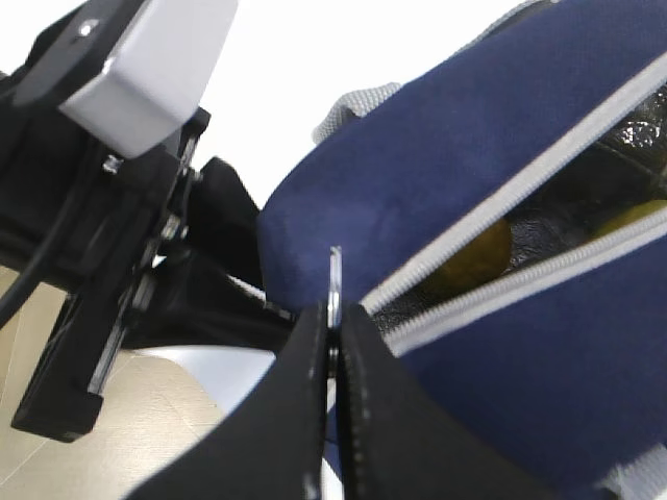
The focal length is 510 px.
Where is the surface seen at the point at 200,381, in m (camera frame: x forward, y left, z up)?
(0.378, 0.099, -0.111)

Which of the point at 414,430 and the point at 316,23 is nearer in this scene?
the point at 414,430

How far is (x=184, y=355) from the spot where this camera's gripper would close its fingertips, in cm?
29.6

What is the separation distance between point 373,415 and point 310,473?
16 mm

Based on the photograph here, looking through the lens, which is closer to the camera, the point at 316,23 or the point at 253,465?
the point at 253,465

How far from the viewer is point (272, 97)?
1.511 feet

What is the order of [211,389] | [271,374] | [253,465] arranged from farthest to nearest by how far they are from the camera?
[211,389], [271,374], [253,465]

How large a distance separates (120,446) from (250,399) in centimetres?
129.6

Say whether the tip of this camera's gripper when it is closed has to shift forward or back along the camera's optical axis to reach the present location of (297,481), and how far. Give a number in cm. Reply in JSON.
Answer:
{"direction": "back", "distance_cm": 6.3}

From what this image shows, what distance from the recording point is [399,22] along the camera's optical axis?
0.480 meters

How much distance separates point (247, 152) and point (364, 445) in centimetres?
39.4

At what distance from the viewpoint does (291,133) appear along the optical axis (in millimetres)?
443

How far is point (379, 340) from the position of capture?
0.321ft

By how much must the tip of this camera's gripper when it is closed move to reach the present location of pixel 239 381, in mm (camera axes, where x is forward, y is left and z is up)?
(251, 69, -84)

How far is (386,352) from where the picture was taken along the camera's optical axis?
93 millimetres

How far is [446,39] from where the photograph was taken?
465mm

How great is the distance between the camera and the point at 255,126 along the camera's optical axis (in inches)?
17.73

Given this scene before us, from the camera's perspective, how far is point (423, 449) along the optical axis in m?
0.066

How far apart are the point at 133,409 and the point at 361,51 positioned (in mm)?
1068

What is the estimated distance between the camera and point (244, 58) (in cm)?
48.2

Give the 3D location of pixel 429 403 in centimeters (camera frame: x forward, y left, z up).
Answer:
(7.8, -1.4, -2.6)

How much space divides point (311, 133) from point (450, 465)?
0.397m

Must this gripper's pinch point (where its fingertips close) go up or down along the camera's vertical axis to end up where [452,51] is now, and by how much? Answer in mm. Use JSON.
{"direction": "up", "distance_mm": 186}

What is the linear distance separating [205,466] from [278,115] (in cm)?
41.3

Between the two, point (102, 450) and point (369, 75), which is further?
point (102, 450)

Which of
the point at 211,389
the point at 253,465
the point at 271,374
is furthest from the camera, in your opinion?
the point at 211,389

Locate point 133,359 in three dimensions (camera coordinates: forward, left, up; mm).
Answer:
(1260, 495, -316)
